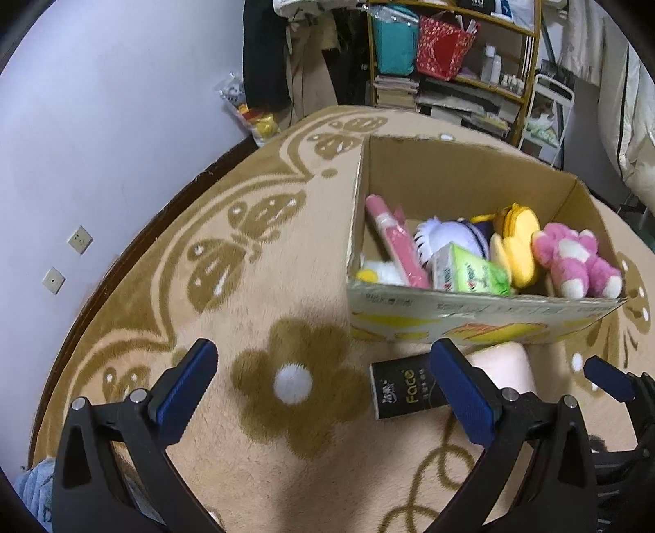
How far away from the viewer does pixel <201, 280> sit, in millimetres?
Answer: Approx. 273 millimetres
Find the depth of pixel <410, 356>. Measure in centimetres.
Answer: Approx. 18.3 centimetres
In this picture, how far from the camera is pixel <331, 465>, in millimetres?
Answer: Approx. 155 millimetres
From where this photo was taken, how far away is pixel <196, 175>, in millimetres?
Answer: Approx. 1035 millimetres
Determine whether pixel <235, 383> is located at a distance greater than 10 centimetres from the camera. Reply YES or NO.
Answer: YES
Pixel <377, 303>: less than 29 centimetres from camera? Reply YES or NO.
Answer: YES
